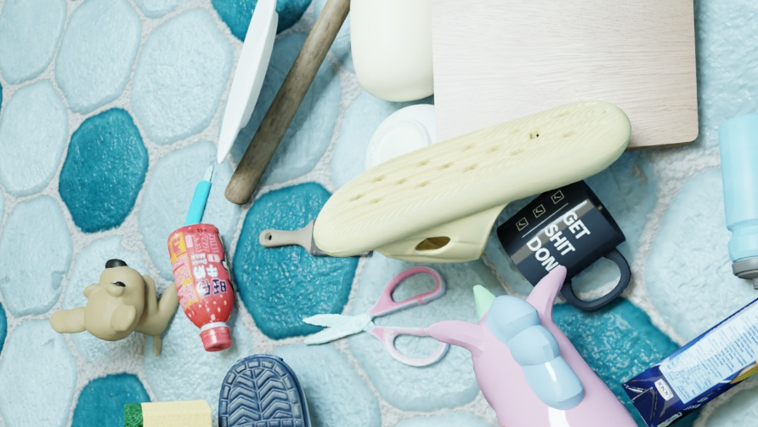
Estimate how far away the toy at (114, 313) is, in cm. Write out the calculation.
Edges: (49, 318), (162, 344)
Real size ≈ 13.0 cm
Apparent size = √((162 - 49)² + (344 - 318)²) = 116 px
Focal length ≈ 780 px
Distance from the camera = focal length · real size / apparent size = 780 · 13.0 / 116 = 87.4 cm
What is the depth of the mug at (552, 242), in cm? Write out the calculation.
Edges: (532, 200), (610, 302)
Real size ≈ 10.6 cm
Apparent size = √((610 - 532)² + (302 - 200)²) = 128 px
Distance from the camera = focal length · real size / apparent size = 780 · 10.6 / 128 = 64.6 cm
